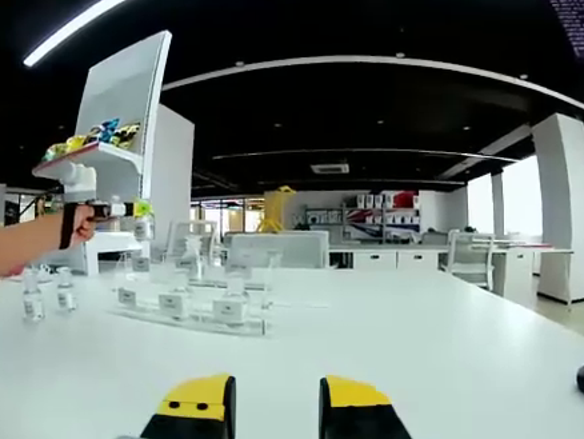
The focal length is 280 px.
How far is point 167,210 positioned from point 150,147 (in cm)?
218.9

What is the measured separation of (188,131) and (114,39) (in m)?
1.816

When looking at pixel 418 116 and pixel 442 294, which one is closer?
pixel 442 294

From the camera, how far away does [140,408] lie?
0.187 meters

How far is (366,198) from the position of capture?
5622 millimetres

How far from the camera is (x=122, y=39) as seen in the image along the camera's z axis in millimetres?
2161

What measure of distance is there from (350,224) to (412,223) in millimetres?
1336

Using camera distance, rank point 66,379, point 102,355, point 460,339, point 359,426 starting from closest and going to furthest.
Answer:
point 359,426 → point 66,379 → point 102,355 → point 460,339

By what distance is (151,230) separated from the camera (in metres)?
0.536

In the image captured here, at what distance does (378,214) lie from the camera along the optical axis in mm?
5577

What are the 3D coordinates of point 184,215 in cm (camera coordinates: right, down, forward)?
(-145.1, -7.0, 362.3)

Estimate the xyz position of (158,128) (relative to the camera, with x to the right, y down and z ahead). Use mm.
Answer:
(-1642, -1160, 3088)

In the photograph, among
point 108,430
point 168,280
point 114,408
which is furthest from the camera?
point 168,280

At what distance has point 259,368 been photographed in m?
0.300

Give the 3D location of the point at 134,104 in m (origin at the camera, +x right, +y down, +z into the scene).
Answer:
(-0.835, -0.637, 1.250)

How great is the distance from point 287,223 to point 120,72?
15.563ft

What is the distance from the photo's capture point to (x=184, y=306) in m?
0.445

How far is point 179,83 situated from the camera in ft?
9.861

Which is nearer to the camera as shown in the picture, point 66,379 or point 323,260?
point 66,379

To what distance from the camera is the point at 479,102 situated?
3.176 m

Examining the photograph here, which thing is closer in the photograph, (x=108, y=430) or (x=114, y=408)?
(x=108, y=430)

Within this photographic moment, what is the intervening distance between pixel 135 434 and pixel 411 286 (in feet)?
2.667

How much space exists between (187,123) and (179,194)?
1.066 m
